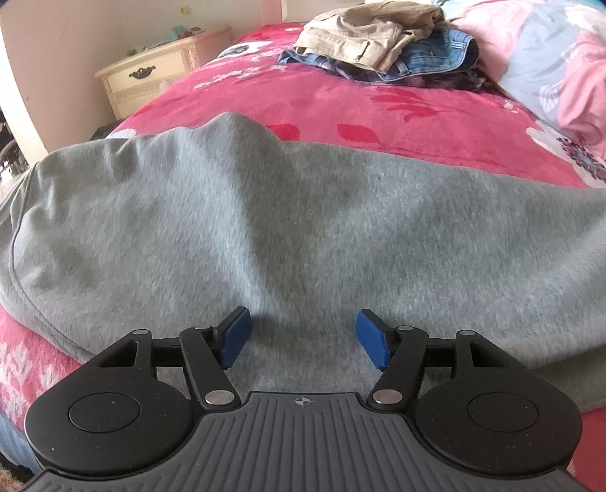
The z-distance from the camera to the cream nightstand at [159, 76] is 87 cm.
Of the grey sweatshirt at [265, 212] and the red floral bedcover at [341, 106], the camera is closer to the grey sweatshirt.
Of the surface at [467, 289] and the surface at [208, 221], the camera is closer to the surface at [467, 289].
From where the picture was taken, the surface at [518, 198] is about 18 cm away.
